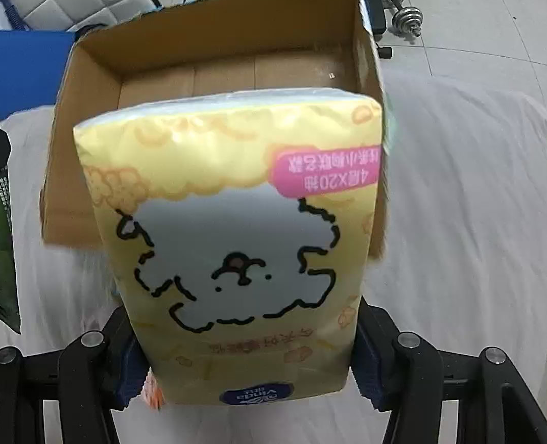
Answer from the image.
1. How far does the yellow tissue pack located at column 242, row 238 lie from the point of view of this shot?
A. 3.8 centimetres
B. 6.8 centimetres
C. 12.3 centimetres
B. 6.8 centimetres
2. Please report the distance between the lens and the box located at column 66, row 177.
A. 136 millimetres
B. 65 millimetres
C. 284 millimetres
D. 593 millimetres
C. 284 millimetres
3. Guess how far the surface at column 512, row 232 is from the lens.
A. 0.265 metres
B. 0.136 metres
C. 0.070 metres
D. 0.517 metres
A. 0.265 metres
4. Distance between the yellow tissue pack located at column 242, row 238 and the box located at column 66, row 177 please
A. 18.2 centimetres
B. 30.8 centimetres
B. 30.8 centimetres
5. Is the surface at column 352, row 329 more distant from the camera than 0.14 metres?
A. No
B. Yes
A. No
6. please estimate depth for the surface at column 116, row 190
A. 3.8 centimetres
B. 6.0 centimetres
B. 6.0 centimetres
